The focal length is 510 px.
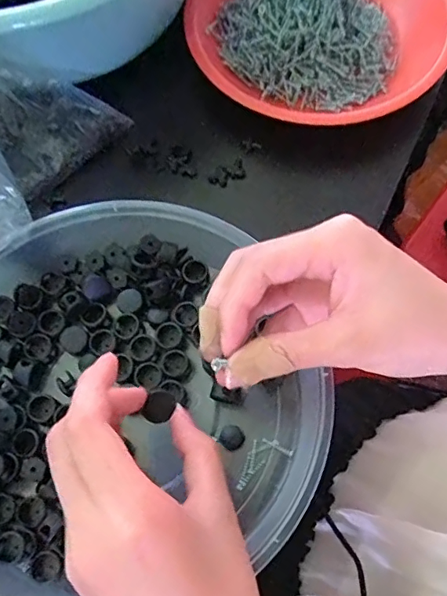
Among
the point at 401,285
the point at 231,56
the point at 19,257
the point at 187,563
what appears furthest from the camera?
the point at 231,56

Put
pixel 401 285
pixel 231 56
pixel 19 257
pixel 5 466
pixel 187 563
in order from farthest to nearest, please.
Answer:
pixel 231 56
pixel 19 257
pixel 5 466
pixel 401 285
pixel 187 563

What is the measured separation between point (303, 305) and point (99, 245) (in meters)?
0.16

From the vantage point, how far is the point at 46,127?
37.4 centimetres

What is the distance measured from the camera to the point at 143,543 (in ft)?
0.57

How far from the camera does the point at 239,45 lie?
1.283ft

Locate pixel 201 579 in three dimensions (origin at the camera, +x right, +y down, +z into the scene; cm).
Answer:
(-0.8, 10.6, 18.3)

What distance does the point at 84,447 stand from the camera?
18.5 centimetres

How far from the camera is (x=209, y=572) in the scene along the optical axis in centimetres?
18.7

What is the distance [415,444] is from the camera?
1.382 ft

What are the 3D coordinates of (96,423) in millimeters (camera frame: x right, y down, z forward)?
(-48, 48, 192)

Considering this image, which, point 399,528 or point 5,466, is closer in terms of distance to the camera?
point 5,466

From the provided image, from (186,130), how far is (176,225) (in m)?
0.13

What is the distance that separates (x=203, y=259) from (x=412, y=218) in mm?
863

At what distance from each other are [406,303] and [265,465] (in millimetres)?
127

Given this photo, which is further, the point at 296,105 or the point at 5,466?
the point at 296,105

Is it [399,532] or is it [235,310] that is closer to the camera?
[235,310]

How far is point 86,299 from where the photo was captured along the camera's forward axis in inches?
12.85

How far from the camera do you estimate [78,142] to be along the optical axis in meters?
0.37

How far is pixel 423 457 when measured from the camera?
1.345ft

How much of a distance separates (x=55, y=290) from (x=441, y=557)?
1.051 ft

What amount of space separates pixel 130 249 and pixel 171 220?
0.118 feet

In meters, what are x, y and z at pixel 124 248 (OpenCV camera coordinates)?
(-0.064, -0.031, 0.340)
